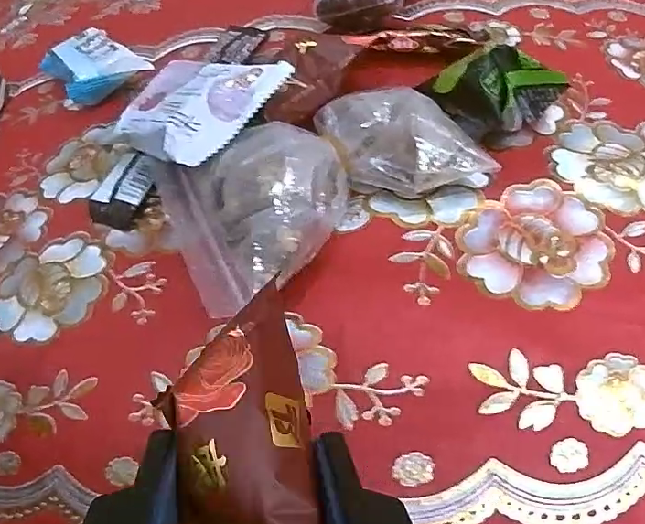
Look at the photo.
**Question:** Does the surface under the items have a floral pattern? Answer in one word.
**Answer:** Yes

**Question:** Does the gap between the lens and pixel <261, 22> exceed 24 cm? Reply YES or NO.
**Answer:** YES

**Question:** Which is closer: the green wrapper located at <503, 85>, the dark red packet located at <252, 451>?
**Answer:** dark red packet

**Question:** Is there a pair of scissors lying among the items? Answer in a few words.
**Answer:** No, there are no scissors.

**Question:** What's the distance from my viewpoint to the cloth located at <618, 268>, in cm? No need to be exact. Digits only.
**Answer:** 19

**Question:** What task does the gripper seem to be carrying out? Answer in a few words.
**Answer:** Picking up a small packet

